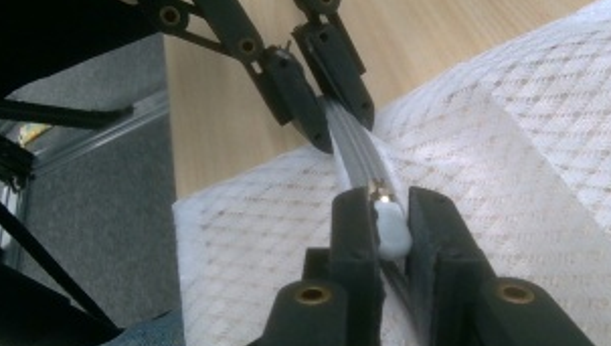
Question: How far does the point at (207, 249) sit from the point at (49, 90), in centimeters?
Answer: Around 145.2 centimeters

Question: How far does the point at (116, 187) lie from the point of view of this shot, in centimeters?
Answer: Around 108.8 centimeters

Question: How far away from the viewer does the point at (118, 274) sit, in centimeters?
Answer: Around 95.1 centimeters

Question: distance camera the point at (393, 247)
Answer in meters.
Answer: Around 0.086 meters

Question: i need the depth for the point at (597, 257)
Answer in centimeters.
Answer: Around 11.2 centimeters

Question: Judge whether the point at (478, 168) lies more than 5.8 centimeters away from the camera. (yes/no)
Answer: Yes

